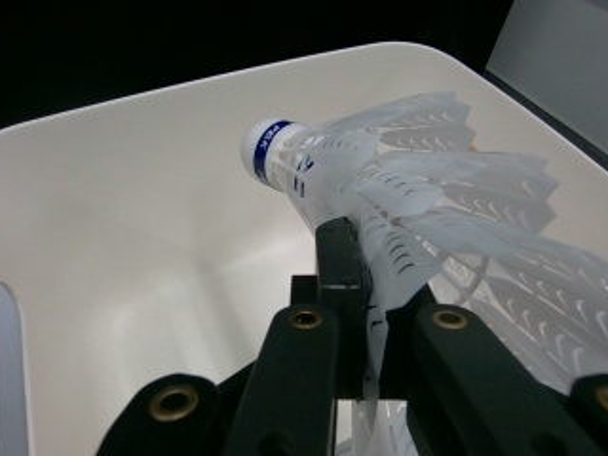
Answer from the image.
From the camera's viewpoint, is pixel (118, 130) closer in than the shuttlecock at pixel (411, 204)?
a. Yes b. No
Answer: b.
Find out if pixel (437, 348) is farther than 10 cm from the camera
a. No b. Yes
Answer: a.
